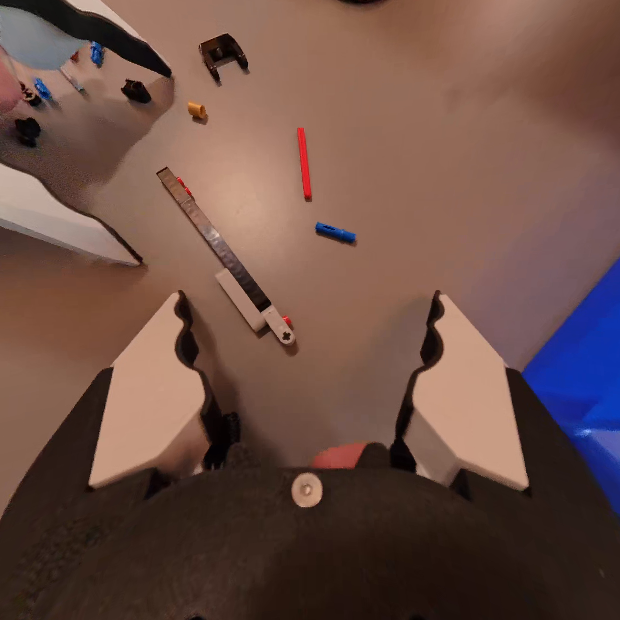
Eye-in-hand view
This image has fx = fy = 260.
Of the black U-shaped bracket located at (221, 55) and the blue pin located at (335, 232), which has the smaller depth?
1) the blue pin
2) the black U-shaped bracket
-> 1) the blue pin
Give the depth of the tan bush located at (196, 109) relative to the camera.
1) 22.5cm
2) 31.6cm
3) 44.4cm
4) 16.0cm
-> 4) 16.0cm
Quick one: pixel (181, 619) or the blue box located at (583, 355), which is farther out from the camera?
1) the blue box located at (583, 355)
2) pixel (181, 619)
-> 1) the blue box located at (583, 355)
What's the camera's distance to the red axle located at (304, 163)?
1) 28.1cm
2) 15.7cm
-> 2) 15.7cm
